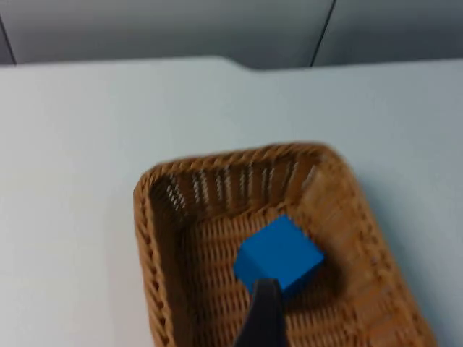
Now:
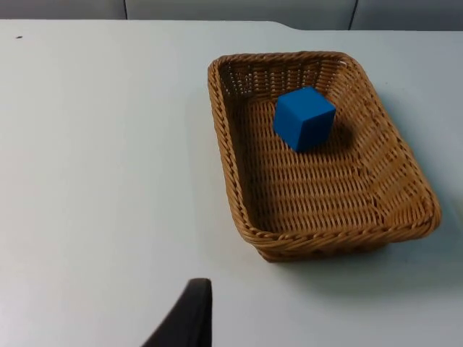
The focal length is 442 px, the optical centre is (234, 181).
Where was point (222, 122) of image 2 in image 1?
[164, 307]
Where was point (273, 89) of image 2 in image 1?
[228, 198]
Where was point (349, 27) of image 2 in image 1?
[311, 62]
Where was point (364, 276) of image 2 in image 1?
out of view
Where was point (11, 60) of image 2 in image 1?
out of view
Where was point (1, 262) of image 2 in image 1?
out of view
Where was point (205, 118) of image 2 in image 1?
[136, 252]
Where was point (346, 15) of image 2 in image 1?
[307, 49]
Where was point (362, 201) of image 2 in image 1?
out of view
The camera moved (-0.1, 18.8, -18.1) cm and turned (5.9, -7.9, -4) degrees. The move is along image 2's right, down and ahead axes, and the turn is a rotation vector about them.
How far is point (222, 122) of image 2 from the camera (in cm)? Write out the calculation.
Same point in image 1: (164, 307)
Lens distortion: small
With the camera's turn undone = (164, 307) rotated by (-5.9, 7.9, 4) degrees = (214, 353)
Disparity in y = 353 - 122 = 231 px
Pixels from centre = 353 - 181 = 172 px
Depth = (focal length · move down - pixels from centre · move ahead) / disparity = (442 · 18.8 - 172 · (-18.1)) / 231 = (8309.6 - (-3113.2)) / 231 = 11422.8 / 231 = 49.4 cm
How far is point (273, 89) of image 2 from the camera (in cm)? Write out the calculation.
Same point in image 1: (228, 198)
Lens distortion: small
With the camera's turn undone = (228, 198) rotated by (-5.9, 7.9, 4) degrees = (287, 246)
Disparity in y = 246 - 89 = 157 px
Pixels from centre = 246 - 181 = 65 px
Depth = (focal length · move down - pixels from centre · move ahead) / disparity = (442 · 18.8 - 65 · (-18.1)) / 157 = (8309.6 - (-1176.5)) / 157 = 9486.1 / 157 = 60.4 cm
